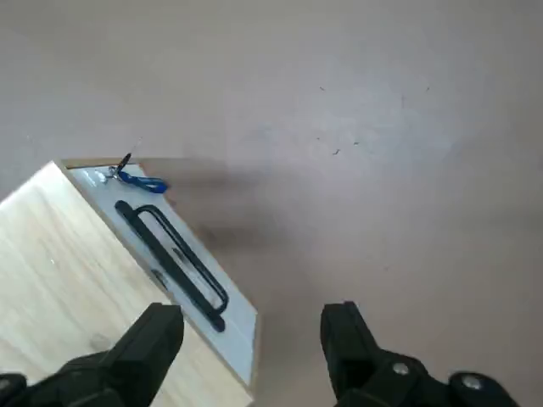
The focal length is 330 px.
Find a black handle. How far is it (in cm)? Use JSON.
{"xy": [131, 215], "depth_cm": 39.6}
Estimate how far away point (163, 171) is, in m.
0.545
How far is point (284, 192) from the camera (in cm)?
54.8
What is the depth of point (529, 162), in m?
0.535
